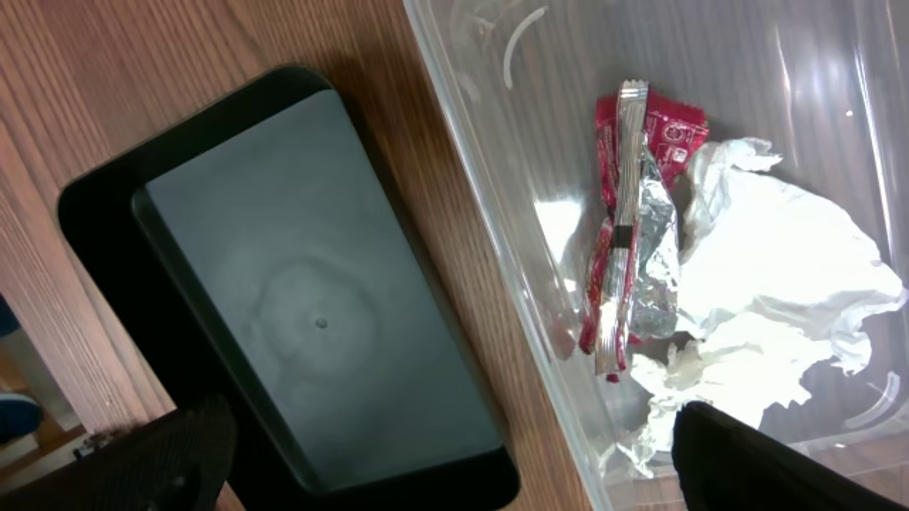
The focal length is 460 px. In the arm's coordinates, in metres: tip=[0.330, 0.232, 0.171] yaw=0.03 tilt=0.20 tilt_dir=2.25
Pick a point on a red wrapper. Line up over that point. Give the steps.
Red wrapper: pixel (673, 121)
Spot straight below the gripper: (491, 227)
Error right in the image: about 0.079 m
Error up in the image: about 0.059 m
Image right, in the arm's axes = (cos(yaw), sin(yaw)) = (cos(0.03), sin(0.03)) = (1.000, 0.030)
Image up, in the arm's axes = (-sin(yaw), cos(yaw)) = (-0.030, 1.000)
Move = error right * image right + error up * image up = 0.079 * (1.000, 0.030) + 0.059 * (-0.030, 1.000) = (0.077, 0.061) m
New position = tip + move = (0.330, 0.232) + (0.077, 0.061) = (0.407, 0.293) m
Length of the move = sqrt(0.077^2 + 0.061^2) = 0.098 m
Already lined up (within 0.02 m)? 0.098 >= 0.02, so no
